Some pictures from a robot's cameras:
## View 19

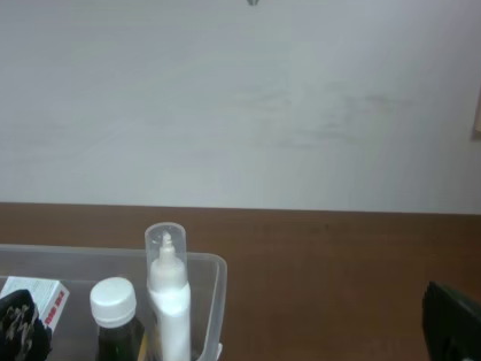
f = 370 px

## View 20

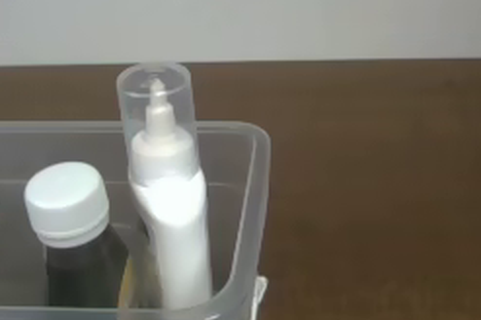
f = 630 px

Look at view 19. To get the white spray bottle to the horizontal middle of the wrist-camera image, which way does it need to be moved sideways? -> right
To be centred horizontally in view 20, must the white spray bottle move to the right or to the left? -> right
